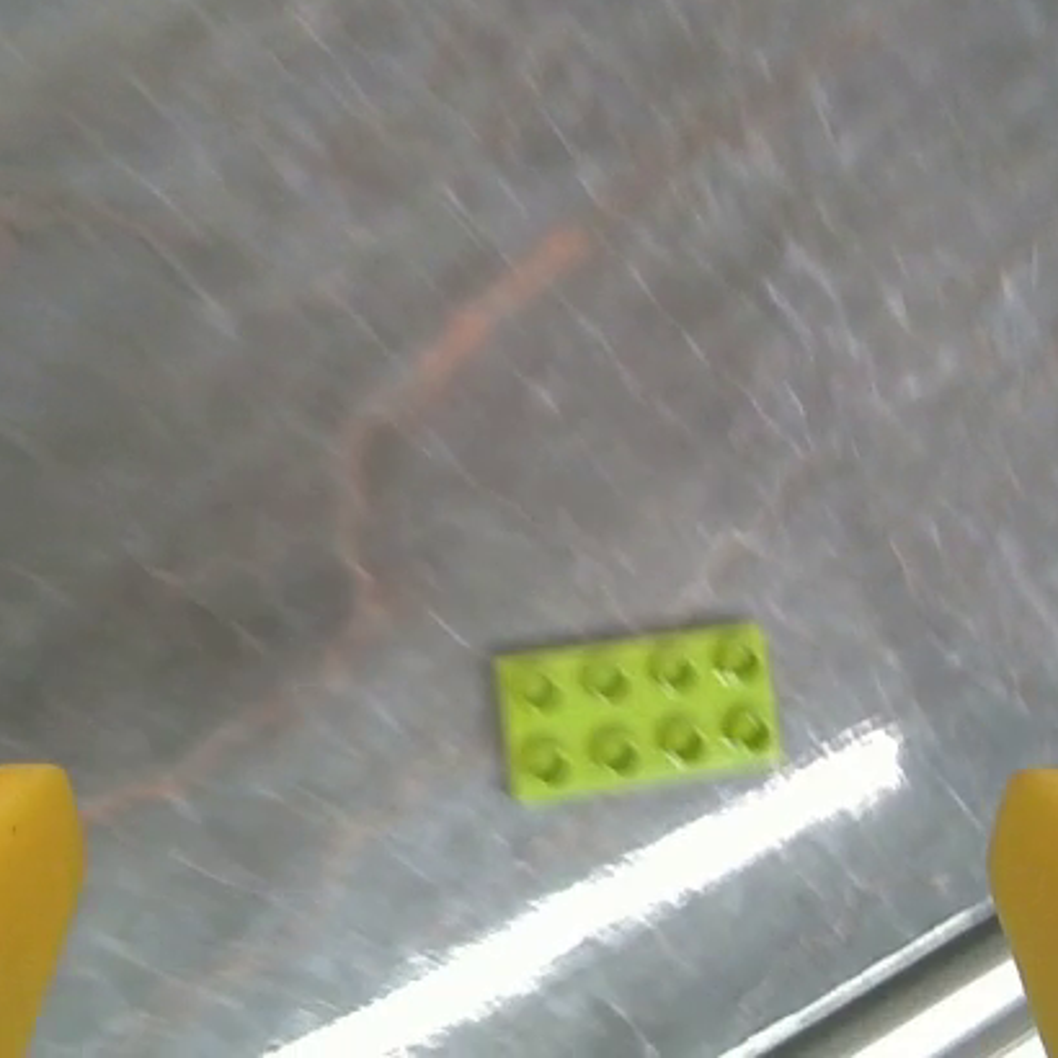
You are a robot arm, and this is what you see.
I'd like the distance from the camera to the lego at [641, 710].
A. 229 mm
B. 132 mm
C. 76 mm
A

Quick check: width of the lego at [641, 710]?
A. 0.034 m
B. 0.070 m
A

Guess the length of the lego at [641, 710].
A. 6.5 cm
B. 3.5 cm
A

